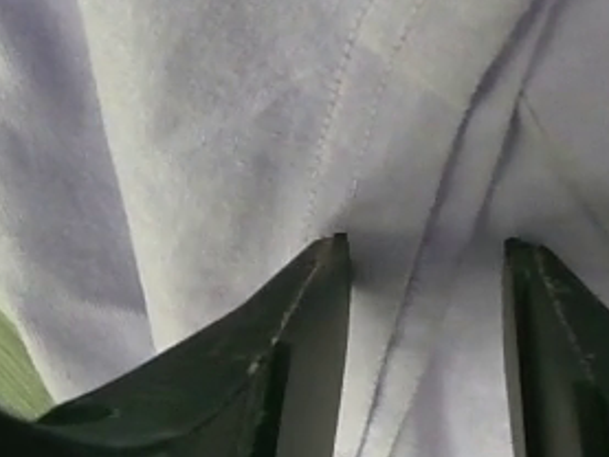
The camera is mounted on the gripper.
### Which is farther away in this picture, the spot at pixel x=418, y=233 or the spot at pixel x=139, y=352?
The spot at pixel x=139, y=352 sits farther back.

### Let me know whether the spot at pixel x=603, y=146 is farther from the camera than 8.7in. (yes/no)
no

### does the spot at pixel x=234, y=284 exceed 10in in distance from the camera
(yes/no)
no

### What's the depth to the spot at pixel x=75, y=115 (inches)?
Close to 6.4in.

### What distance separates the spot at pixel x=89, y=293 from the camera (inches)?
About 7.1in.

